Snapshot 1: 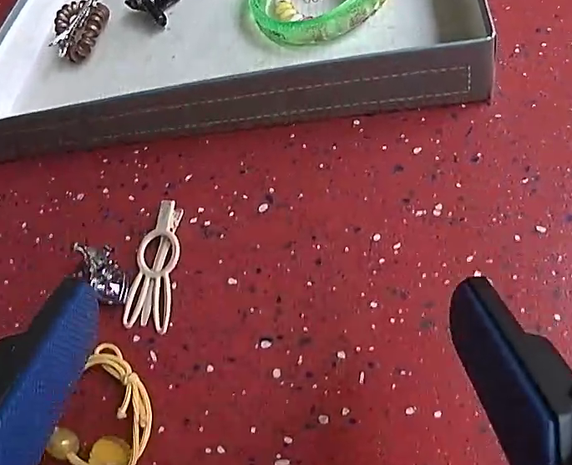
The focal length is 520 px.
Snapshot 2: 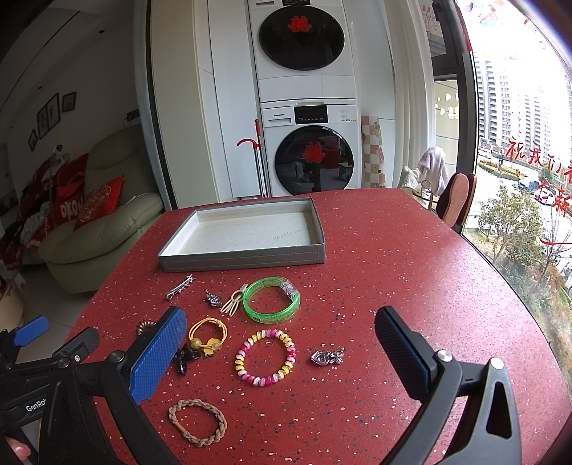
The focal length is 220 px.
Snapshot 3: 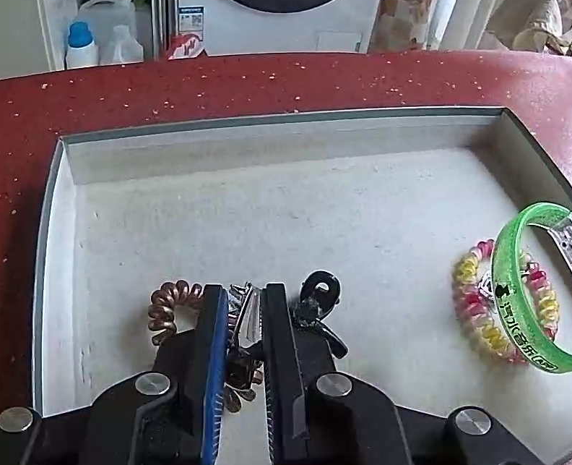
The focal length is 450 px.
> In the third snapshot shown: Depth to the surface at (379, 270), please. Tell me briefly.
Estimated at 22.3cm.
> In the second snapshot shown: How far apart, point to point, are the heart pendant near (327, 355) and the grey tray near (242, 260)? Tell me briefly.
Roughly 20.3cm in a straight line.
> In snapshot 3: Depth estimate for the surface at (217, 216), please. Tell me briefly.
Around 23.2cm.
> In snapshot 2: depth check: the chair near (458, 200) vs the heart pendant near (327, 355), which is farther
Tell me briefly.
The chair, it's more distant.
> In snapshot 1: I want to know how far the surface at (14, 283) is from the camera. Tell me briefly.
That's 22.9cm.
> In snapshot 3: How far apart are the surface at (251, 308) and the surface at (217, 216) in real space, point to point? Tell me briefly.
roughly 10.6cm
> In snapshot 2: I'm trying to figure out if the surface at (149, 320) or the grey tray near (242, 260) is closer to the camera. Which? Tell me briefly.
It's the surface at (149, 320).
